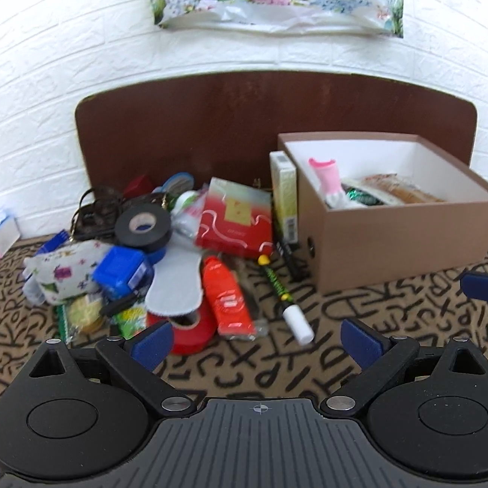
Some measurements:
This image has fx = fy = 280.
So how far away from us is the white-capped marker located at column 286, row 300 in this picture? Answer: The camera is 304 mm from the white-capped marker located at column 286, row 300.
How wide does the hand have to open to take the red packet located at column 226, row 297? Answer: About 37 mm.
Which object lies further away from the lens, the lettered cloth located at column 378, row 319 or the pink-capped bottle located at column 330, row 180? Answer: The pink-capped bottle is the farther one.
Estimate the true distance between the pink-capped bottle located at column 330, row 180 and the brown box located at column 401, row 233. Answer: Around 178 mm, point to point.
